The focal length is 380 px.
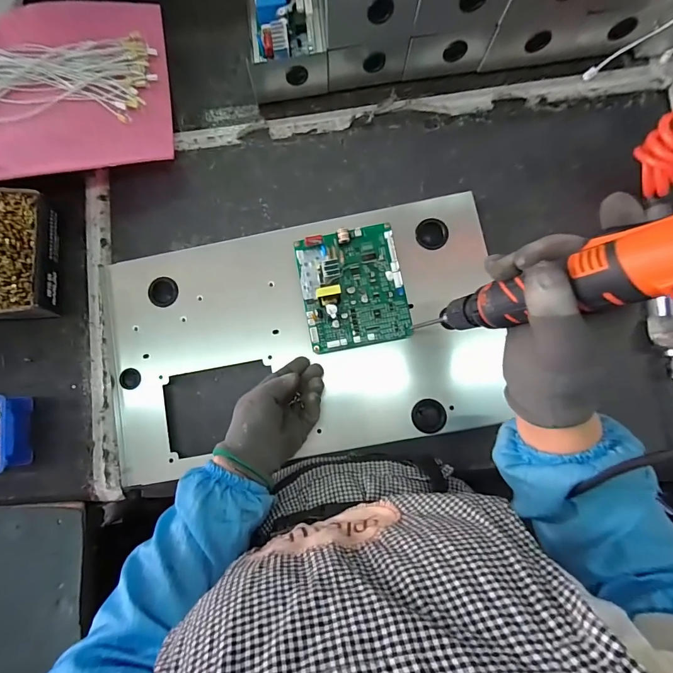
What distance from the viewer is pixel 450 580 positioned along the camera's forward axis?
0.692ft

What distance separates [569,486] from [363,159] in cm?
47.0

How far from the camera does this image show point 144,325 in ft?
1.62

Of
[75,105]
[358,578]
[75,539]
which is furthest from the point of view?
[75,105]

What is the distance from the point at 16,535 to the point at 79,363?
24.5 cm

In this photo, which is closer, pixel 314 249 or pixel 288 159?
pixel 314 249

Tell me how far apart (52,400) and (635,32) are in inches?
37.02

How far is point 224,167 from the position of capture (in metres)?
0.55

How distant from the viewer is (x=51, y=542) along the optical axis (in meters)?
0.46

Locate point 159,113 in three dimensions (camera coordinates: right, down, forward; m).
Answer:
(-0.261, -0.326, 0.541)

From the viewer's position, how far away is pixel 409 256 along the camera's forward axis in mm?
525

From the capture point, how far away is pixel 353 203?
556 mm

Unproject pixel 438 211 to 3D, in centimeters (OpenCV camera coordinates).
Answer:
(13.1, -16.5, 52.3)

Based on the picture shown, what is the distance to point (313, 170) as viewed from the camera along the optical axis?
0.56m

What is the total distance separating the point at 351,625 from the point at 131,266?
1.633ft

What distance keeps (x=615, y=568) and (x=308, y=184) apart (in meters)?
0.53

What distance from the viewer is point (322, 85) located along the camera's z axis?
56.2 cm

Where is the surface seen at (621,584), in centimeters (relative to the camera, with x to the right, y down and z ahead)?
(20.6, 18.2, 29.5)

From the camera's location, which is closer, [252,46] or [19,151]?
[19,151]

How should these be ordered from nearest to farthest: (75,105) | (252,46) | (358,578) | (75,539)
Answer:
(358,578)
(75,539)
(75,105)
(252,46)

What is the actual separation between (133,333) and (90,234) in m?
0.18

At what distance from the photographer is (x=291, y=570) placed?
0.22 metres

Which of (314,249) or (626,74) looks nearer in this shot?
(314,249)
